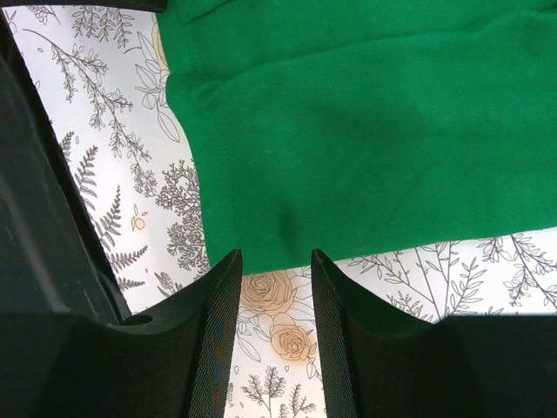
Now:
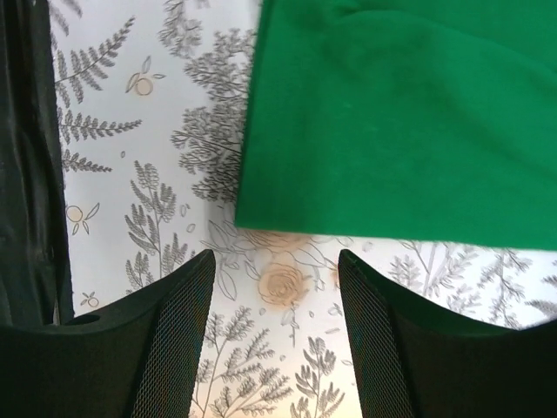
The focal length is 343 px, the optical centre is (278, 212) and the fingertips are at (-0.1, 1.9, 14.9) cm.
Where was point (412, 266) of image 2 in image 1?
[410, 300]
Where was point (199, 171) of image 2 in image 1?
[192, 267]
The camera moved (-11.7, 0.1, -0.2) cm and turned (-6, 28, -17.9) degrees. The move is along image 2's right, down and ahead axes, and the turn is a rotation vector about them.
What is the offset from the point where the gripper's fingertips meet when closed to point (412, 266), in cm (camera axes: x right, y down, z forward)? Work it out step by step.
Match in image 1: (410, 300)
Lens distortion: small
Without the rotation = (410, 300) rotated by (6, -28, 17.9) degrees = (212, 268)
Shift in x = 212 − 412 = -200 px
Pixels from centre = 212 − 278 = -66 px
Depth = (focal length × move right − pixels from centre × move ahead) ÷ shift = (343 × (-11.7) − (-66) × (-0.2)) ÷ (-200) = (-4013.1 − 13.2) ÷ (-200) = -4026.3 ÷ (-200) = 20.1 cm
Right of the camera = (x − centre x) × depth ÷ focal length = (412 − 278) × 20.1 ÷ 343 = 7.9 cm
Down from the camera = (y − centre y) × depth ÷ focal length = (266 − 212) × 20.1 ÷ 343 = 3.2 cm
Offset = (right, down, depth) − fingertips = (7.9, 3.2, 20.1) − (-0.1, 1.9, 14.9) = (8.0, 1.3, 5.2) cm
Between the fingers? no
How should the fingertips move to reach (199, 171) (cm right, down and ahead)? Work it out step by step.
Match in image 1: (192, 267)
Lens distortion: small
Without the rotation = (192, 267) rotated by (6, -28, 17.9) degrees = (-39, 172)
Shift in x = -39 − 199 = -238 px
Pixels from centre = -39 − 278 = -317 px
Depth = (focal length × move right − pixels from centre × move ahead) ÷ shift = (343 × (-11.7) − (-317) × (-0.2)) ÷ (-238) = (-4013.1 − 63.4) ÷ (-238) = -4076.5 ÷ (-238) = 17.1 cm
Right of the camera = (x − centre x) × depth ÷ focal length = (199 − 278) × 17.1 ÷ 343 = -3.9 cm
Down from the camera = (y − centre y) × depth ÷ focal length = (171 − 212) × 17.1 ÷ 343 = -2.0 cm
Offset = (right, down, depth) − fingertips = (-3.9, -2.0, 17.1) − (-0.1, 1.9, 14.9) = (-3.8, -3.9, 2.2) cm
Between the fingers? no
